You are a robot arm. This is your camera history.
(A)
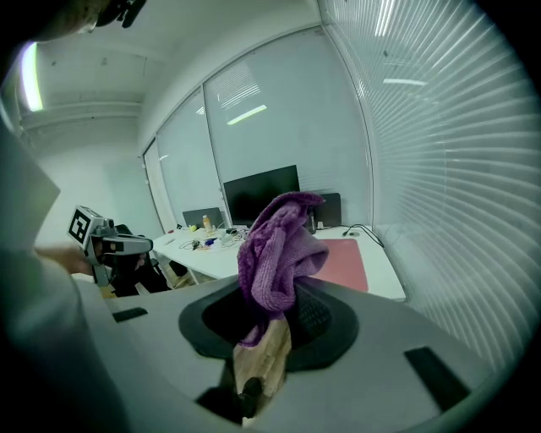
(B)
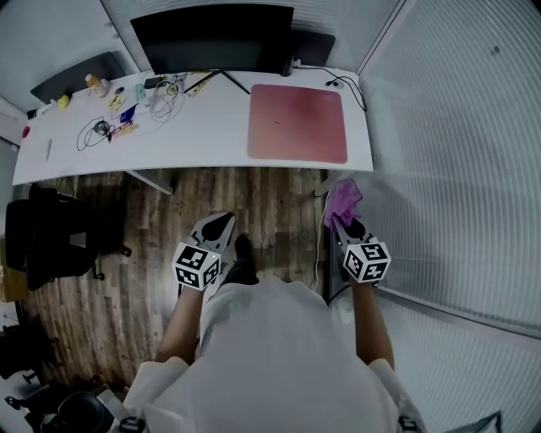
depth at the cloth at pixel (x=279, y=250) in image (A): 0.087 metres
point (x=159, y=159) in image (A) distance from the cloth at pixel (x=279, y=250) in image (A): 2.547 metres
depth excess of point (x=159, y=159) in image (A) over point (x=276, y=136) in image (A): 0.729 metres
